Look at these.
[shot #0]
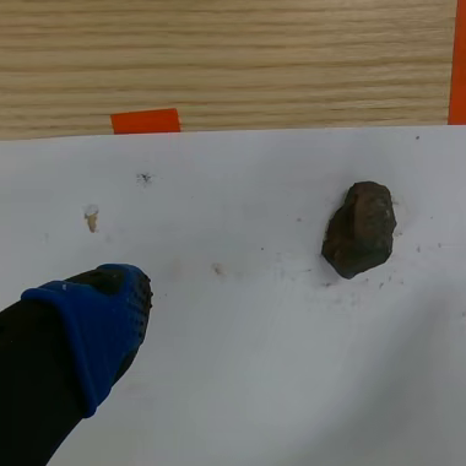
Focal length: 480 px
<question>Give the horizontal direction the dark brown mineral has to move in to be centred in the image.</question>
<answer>left</answer>
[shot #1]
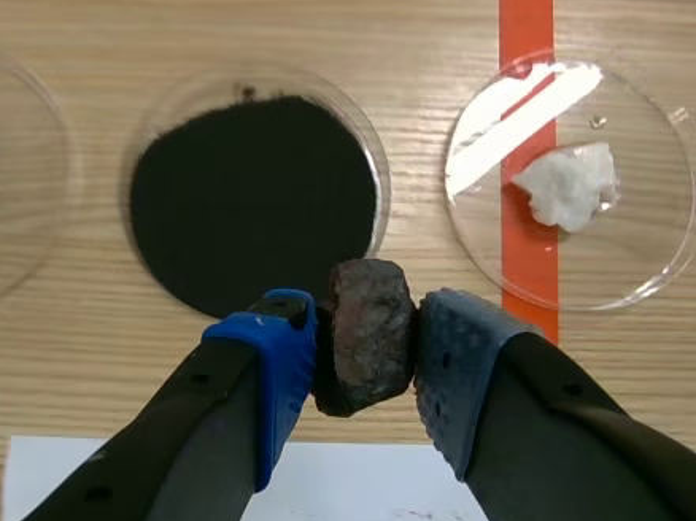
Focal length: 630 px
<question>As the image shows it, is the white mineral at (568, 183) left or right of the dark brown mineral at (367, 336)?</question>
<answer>right</answer>
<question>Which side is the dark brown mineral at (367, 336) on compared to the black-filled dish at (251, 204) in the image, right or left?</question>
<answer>right</answer>
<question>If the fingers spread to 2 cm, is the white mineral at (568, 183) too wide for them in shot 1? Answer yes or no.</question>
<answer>yes</answer>
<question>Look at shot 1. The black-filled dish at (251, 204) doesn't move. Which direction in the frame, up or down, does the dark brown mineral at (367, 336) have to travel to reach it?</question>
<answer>up</answer>
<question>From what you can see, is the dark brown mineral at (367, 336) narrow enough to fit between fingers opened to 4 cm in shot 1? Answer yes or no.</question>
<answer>yes</answer>
